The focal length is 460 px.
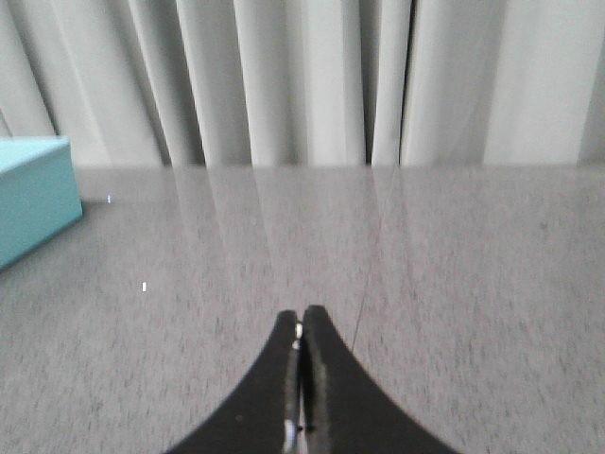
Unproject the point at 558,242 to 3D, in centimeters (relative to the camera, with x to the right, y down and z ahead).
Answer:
(25.2, 2.6, 45.8)

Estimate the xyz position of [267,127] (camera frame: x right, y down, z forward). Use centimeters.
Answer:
(-5.2, -14.1, 73.8)

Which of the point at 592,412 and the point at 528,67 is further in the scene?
the point at 528,67

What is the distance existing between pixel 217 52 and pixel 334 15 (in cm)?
21.0

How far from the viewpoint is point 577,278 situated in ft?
1.32

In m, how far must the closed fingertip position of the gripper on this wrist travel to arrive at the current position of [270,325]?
0.28

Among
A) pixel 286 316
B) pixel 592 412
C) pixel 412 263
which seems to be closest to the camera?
pixel 286 316

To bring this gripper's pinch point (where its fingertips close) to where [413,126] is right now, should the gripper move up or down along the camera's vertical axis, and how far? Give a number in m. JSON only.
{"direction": "up", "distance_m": 0.158}

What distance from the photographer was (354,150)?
0.70m

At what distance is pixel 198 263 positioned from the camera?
0.49 m

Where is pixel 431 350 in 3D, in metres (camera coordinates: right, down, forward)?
(0.096, 0.098, 0.341)

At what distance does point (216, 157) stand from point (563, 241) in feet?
1.76

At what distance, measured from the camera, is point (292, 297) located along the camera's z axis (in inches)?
16.45

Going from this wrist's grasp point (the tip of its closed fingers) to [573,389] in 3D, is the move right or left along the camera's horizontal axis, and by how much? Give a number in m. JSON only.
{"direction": "right", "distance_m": 0.171}

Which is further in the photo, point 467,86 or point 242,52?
point 242,52

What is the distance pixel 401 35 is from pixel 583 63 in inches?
8.83

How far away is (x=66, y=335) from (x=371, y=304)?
0.26 metres

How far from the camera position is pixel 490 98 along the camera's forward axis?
641 mm

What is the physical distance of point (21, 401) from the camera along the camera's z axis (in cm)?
33.5

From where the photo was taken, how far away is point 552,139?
2.064 ft

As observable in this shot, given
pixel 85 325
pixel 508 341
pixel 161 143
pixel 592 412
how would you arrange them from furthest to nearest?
pixel 161 143
pixel 85 325
pixel 508 341
pixel 592 412

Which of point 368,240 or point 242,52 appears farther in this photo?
point 242,52

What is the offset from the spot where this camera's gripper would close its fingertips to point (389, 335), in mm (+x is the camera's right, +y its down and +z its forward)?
(67, 60, 243)

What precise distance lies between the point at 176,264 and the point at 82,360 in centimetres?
14.5

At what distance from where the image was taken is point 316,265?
1.522 feet

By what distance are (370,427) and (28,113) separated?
3.019ft

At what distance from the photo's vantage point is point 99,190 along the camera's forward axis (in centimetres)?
72.3
